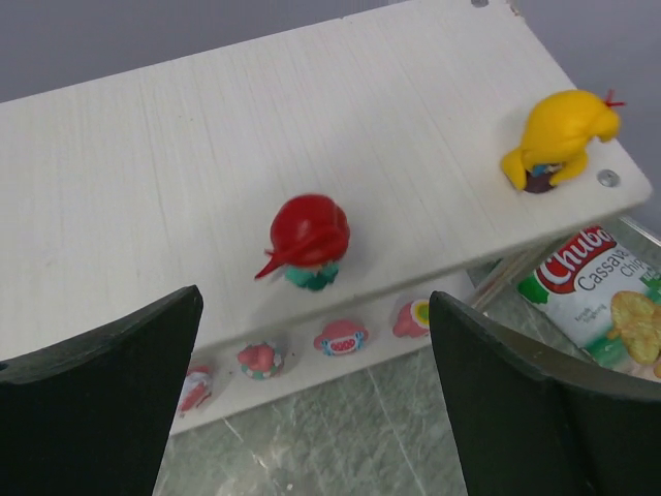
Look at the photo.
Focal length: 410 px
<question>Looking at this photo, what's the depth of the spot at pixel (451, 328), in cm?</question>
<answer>approximately 12.0 cm</answer>
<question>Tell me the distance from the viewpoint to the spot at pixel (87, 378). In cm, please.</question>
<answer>approximately 8.2 cm</answer>
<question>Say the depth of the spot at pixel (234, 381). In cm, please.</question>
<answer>approximately 45.9 cm</answer>
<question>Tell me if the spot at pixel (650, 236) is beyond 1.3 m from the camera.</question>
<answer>nope</answer>
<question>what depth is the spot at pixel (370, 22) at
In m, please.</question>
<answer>approximately 0.283 m</answer>
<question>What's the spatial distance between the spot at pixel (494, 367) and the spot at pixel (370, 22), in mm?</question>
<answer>approximately 269 mm</answer>
